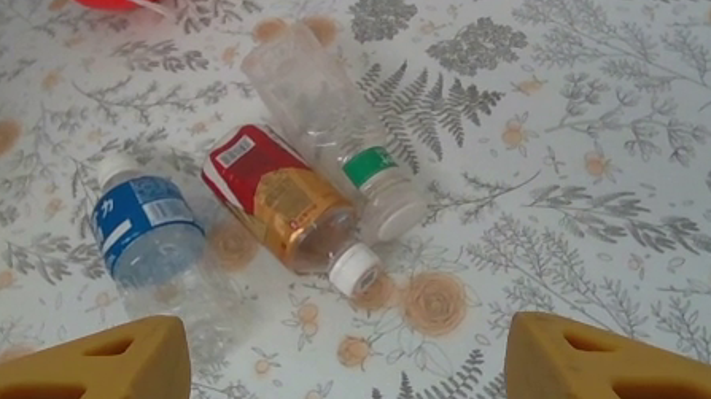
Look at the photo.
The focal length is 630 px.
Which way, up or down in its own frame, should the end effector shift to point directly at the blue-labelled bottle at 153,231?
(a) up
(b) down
b
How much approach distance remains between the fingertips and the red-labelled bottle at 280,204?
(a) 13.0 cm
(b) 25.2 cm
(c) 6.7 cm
b
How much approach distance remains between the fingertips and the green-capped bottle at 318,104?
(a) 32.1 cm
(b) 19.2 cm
a
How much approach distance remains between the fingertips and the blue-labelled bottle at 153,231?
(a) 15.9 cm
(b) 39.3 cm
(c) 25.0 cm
c
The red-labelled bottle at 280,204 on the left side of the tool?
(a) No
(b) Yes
b
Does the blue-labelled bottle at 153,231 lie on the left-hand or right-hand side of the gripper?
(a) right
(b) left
b
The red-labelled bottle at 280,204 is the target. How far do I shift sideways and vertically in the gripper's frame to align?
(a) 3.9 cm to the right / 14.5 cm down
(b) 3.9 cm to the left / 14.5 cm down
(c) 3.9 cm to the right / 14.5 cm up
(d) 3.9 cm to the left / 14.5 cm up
b
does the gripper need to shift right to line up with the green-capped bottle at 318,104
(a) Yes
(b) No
b
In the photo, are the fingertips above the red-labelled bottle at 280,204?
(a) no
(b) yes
a
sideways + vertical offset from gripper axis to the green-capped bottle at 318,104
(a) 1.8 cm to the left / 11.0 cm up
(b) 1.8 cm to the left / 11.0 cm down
b
